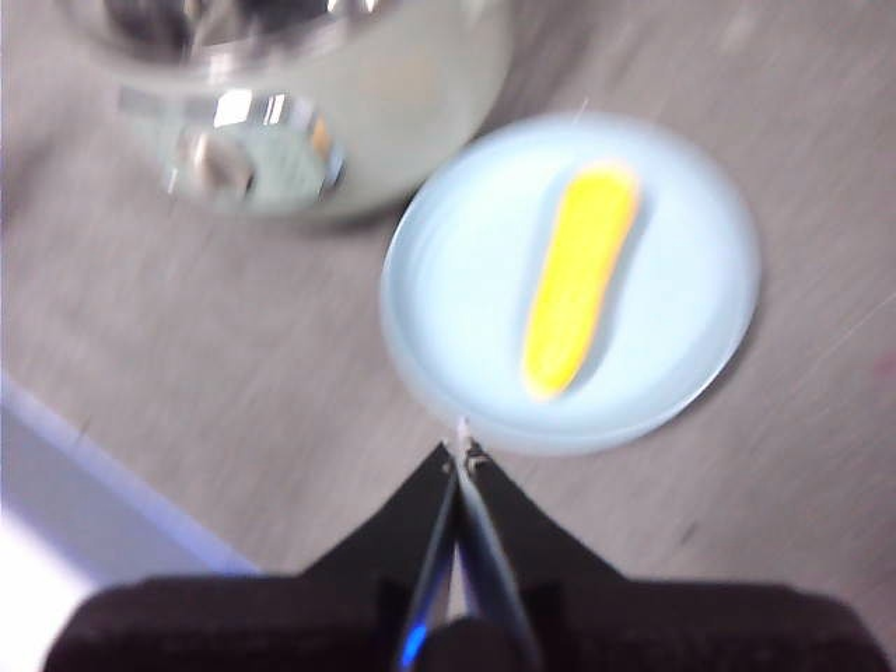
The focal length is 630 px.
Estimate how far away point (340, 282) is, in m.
0.397
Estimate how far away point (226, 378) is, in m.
0.380
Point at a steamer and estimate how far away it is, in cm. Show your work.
Pixel: (366, 100)
Edge pixels: (119, 109), (489, 109)
Apparent size = 489 - 119 = 370 px
Actual size ≈ 20.7 cm
Depth = focal length × actual size / apparent size = 630 × 20.7 / 370 = 35.2 cm
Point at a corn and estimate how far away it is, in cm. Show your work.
Pixel: (577, 280)
Edge pixels: (542, 270), (605, 292)
Apparent size = √((605 - 542)² + (292 - 270)²) = 67 px
Actual size ≈ 3.6 cm
Depth = focal length × actual size / apparent size = 630 × 3.6 / 67 = 33.9 cm
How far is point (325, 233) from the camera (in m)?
0.415
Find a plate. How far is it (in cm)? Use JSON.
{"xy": [448, 300], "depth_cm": 37.6}
